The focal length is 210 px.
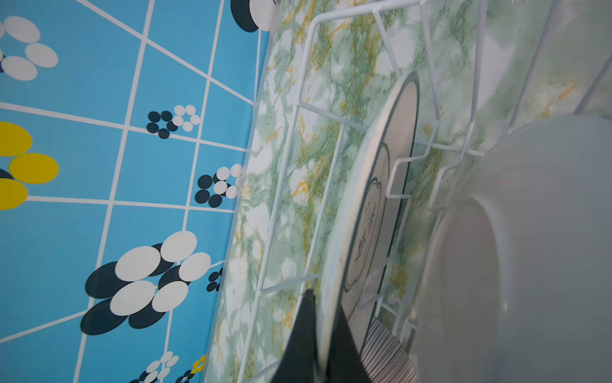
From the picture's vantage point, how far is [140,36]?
272 millimetres

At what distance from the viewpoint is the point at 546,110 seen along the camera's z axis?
0.159 m

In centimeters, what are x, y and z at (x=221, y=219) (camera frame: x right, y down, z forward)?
(-19.5, 7.8, 42.5)

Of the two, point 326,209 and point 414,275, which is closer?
point 414,275

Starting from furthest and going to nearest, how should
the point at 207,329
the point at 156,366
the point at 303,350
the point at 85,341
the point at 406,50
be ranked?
the point at 207,329, the point at 156,366, the point at 85,341, the point at 406,50, the point at 303,350

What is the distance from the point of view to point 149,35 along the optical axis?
27.8 centimetres

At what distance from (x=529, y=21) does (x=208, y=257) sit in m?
0.532

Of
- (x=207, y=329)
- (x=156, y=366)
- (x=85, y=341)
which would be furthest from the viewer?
(x=207, y=329)

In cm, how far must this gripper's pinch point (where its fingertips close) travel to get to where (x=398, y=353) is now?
14.1

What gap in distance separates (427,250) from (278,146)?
239mm

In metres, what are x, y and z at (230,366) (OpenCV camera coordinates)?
(-0.161, 0.320, 0.388)

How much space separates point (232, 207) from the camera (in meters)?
0.434

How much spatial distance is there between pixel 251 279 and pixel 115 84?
1.042ft

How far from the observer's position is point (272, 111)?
0.347 m

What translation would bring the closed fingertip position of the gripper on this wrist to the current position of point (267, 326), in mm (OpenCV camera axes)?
(-79, 166, 239)

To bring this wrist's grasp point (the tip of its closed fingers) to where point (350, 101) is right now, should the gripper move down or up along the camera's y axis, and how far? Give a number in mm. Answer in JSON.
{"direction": "up", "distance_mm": 137}

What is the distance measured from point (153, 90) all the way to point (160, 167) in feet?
0.338

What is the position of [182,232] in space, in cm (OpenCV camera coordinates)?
(-24.2, 9.0, 37.6)

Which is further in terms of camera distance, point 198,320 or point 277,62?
point 198,320

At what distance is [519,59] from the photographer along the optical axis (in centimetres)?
16.9

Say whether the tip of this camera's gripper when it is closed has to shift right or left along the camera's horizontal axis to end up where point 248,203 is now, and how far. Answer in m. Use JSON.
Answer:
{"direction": "left", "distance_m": 0.124}

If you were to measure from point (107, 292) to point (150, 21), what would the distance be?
0.363 metres

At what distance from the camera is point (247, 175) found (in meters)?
0.380

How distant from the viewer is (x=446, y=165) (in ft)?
0.648

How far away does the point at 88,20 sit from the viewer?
238mm

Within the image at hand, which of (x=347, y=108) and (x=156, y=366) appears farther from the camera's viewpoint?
(x=156, y=366)

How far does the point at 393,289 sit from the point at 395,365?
0.061 metres
